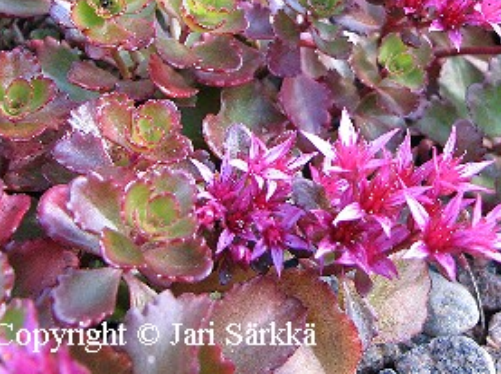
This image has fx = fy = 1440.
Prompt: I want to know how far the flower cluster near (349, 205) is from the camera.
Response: 26.7 centimetres.

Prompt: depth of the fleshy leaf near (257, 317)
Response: 27.7 centimetres.

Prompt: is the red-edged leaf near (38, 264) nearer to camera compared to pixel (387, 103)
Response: Yes.

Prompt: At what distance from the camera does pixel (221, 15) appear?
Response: 30.9 centimetres.

